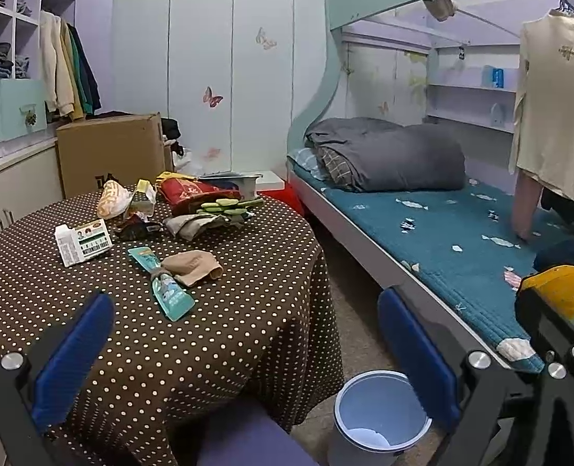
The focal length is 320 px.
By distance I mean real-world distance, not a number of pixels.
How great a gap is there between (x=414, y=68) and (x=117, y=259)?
8.043ft

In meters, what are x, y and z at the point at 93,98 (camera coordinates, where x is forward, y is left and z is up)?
(1.331, 0.985, 0.685)

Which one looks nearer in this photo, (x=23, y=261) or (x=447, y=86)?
(x=23, y=261)

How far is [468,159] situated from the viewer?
1997mm

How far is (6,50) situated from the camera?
0.708 metres

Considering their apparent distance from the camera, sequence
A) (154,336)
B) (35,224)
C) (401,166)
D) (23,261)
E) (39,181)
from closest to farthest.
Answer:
(154,336)
(23,261)
(35,224)
(39,181)
(401,166)

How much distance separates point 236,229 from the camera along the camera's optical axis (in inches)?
19.43

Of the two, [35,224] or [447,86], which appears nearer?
[35,224]

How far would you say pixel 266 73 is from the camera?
1.839 meters

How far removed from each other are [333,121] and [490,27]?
129.1 centimetres

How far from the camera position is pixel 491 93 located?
1.604 m

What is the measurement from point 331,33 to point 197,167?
1244 millimetres

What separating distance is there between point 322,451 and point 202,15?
86.04 inches

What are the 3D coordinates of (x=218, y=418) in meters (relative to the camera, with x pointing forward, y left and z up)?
(0.371, 0.081, -0.249)

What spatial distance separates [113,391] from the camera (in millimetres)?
223

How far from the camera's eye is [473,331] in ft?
2.250

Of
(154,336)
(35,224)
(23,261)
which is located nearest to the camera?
(154,336)

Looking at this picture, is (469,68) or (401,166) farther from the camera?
(469,68)

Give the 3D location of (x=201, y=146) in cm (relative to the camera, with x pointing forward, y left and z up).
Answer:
(191.3, 52.9, 54.0)

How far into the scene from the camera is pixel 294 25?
5.759 ft

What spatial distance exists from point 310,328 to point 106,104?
5.773ft

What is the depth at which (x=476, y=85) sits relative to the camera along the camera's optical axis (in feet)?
5.532

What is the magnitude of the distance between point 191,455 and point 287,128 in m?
1.955
